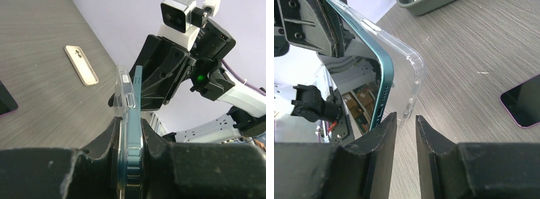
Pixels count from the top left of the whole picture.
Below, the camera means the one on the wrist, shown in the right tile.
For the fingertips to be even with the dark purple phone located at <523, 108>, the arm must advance 3 in.
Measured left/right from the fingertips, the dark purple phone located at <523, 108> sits 8 in right.
